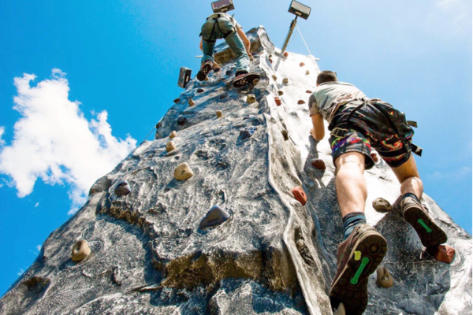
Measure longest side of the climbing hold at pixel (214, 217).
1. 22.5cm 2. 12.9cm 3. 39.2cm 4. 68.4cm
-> 2.
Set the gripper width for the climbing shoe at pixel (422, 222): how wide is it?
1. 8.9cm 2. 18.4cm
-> 1.
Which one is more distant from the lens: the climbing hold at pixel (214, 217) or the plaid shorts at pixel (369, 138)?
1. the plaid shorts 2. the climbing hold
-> 1.
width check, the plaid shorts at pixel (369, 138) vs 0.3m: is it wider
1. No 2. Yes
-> 2.
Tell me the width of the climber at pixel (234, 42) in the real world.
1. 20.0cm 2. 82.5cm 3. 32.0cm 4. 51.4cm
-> 4.
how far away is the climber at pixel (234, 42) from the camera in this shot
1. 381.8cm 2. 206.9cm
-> 1.
